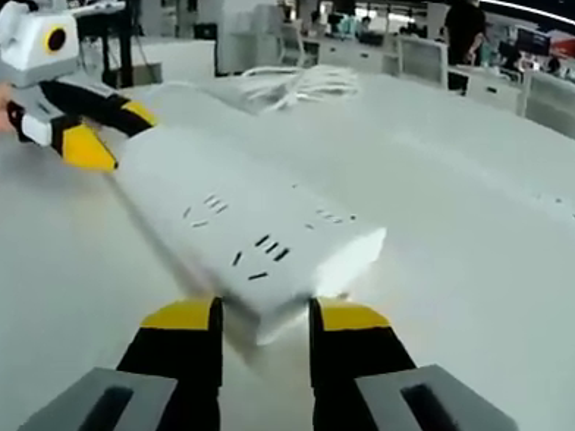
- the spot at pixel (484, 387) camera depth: 11 centimeters
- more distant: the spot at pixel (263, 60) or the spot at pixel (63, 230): the spot at pixel (263, 60)
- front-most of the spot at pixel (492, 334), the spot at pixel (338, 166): the spot at pixel (492, 334)
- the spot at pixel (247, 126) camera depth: 36 centimeters
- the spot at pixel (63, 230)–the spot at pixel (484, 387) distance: 26 centimeters
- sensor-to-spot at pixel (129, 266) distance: 16 centimeters
